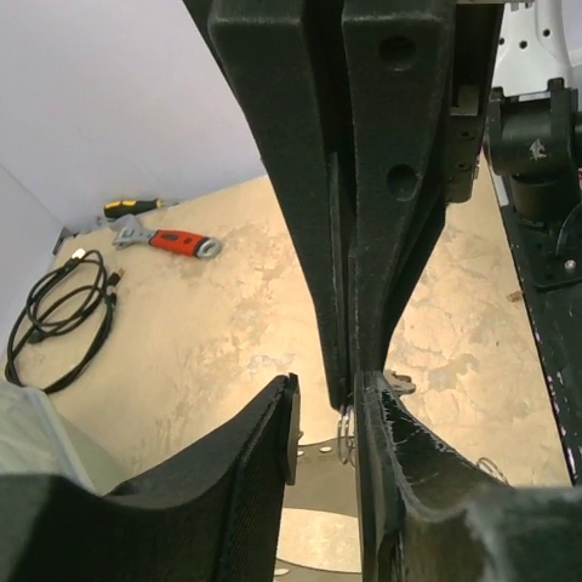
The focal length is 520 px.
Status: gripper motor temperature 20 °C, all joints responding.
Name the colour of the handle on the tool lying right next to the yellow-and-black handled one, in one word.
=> Red
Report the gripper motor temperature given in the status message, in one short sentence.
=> The gripper motor temperature is 20 °C.
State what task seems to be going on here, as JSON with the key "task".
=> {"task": "two robot grippers meeting over a work surface, apparently handling or handing over a small metal wire item"}
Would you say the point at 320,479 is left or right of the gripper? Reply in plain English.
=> Easy: left.
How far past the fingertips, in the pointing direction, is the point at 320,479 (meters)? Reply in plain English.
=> I'd say 0.098 m.
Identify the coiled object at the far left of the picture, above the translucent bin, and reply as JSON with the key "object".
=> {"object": "black cable"}
